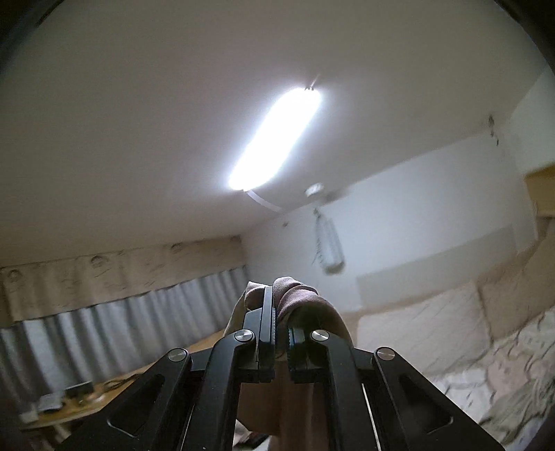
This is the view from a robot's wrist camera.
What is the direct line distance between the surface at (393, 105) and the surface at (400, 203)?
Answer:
29.5 inches.
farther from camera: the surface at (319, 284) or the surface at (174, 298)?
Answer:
The surface at (319, 284).
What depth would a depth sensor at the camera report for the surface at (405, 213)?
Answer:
43.7 inches.
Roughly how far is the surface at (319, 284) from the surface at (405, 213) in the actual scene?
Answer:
29.2 inches.
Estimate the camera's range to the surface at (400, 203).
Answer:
44.1 inches.
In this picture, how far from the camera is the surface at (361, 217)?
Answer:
49.7 inches.
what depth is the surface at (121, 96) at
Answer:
8.9 inches.
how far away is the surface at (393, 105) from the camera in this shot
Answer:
19.8 inches.
